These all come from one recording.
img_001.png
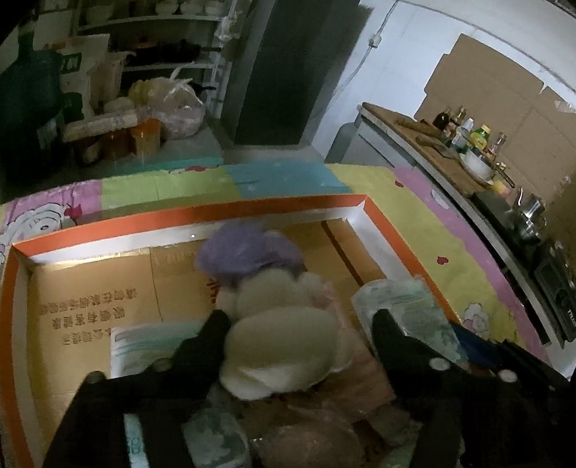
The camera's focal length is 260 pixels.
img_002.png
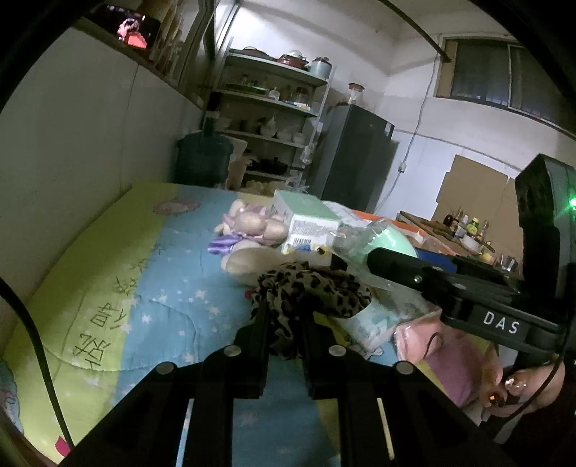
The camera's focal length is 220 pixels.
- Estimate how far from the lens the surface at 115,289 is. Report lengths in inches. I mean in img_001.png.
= 5
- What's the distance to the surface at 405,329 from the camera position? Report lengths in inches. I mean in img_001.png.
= 5
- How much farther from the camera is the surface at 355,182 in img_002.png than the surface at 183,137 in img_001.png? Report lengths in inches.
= 51
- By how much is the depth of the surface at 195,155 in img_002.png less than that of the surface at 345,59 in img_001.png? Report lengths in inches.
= 29
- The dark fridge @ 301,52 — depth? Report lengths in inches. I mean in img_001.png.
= 55
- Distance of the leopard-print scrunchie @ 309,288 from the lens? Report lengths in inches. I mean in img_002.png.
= 4
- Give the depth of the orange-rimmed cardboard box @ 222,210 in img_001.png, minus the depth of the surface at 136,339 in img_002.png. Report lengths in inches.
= 2
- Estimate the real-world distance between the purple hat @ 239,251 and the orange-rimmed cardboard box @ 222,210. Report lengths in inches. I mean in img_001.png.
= 2
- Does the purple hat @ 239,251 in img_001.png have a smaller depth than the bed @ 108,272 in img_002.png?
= yes
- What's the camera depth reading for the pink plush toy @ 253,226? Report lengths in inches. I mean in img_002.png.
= 8
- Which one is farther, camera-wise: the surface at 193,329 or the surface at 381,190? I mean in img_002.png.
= surface at 381,190
